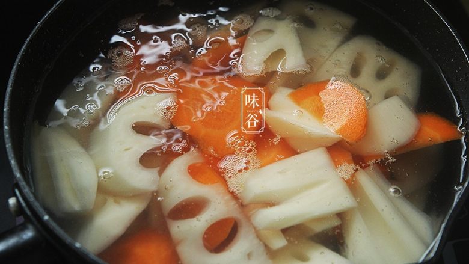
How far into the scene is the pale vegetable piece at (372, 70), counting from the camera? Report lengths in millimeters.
340 mm
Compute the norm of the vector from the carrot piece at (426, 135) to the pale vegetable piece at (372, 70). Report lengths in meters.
0.038 m
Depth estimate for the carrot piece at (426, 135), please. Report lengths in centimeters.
32.6 cm
